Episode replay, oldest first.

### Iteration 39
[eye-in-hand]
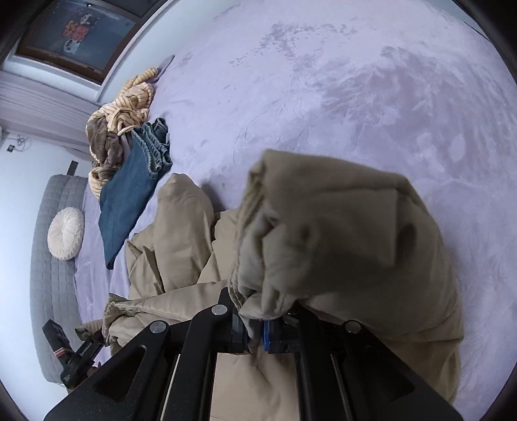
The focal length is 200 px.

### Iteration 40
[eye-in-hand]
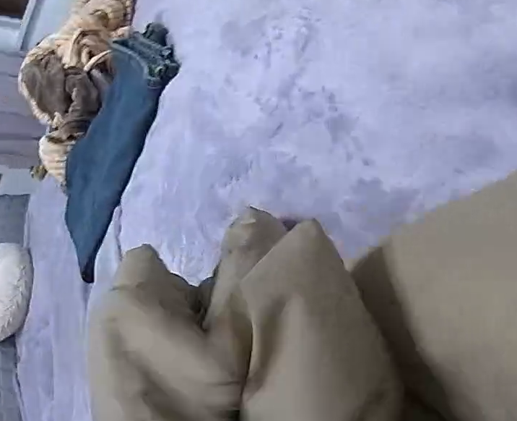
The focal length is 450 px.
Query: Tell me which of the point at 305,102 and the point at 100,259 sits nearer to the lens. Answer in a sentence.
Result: The point at 305,102 is closest.
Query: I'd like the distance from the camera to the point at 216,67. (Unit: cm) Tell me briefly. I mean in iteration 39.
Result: Roughly 43.6 cm from the viewpoint.
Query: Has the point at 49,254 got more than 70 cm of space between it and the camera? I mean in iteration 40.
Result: Yes.
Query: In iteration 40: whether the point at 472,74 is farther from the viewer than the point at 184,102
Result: No.
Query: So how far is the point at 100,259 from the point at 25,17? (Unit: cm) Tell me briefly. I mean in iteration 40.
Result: Best guess: 164.7 cm.
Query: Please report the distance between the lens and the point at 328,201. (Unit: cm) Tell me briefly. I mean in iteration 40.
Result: 29.4 cm or so.
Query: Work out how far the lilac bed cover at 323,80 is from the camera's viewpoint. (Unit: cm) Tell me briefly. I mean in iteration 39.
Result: 19.7 cm or so.
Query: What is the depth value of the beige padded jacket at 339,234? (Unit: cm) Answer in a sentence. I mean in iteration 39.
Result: It's roughly 6.9 cm from the lens.
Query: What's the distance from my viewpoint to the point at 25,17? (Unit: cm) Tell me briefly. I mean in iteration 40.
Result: Around 174.1 cm.
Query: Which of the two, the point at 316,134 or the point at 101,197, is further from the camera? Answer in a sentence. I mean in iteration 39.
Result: The farther one is the point at 101,197.
